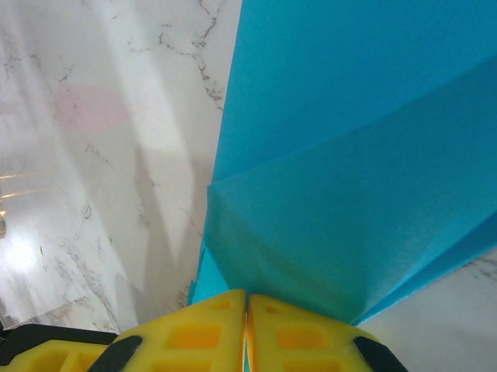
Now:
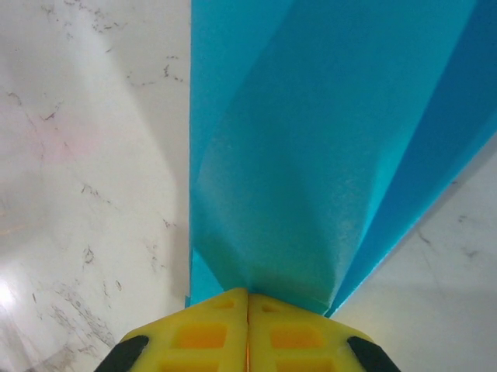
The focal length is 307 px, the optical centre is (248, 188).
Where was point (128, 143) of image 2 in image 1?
[126, 106]
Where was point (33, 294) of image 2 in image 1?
[41, 246]
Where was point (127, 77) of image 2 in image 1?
[129, 43]
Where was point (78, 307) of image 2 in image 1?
[76, 260]
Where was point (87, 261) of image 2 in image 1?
[86, 217]
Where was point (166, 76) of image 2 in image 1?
[161, 43]
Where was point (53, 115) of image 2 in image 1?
[66, 77]
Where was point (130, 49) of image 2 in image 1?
[132, 16]
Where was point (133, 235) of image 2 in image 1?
[125, 193]
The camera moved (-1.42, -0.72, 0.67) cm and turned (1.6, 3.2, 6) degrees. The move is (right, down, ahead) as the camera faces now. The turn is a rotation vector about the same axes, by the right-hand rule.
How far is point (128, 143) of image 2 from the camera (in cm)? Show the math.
In image 1: (126, 106)
Lens distortion: small
Without the rotation = (126, 106) rotated by (-1.6, -3.2, -6) degrees = (99, 127)
Parallax in x = 99 - 128 = -29 px
Pixels from centre = 99 - 248 = -149 px
Depth = (focal length × move right - pixels from centre × move ahead) / parallax = (307 × (-1.42) - (-149) × 0.67) / (-29) = (-435.94 - (-99.83)) / (-29) = -336.11 / (-29) = 11.6 cm
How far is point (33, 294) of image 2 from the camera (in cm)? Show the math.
In image 1: (41, 246)
Lens distortion: small
Without the rotation = (41, 246) rotated by (-1.6, -3.2, -6) degrees = (22, 281)
Parallax in y = 281 - 294 = -13 px
Pixels from centre = 281 - 188 = 93 px
Depth = (focal length × move down - pixels from centre × move ahead) / parallax = (307 × (-0.72) - 93 × 0.67) / (-13) = (-221.04 - 62.31) / (-13) = -283.35 / (-13) = 21.8 cm
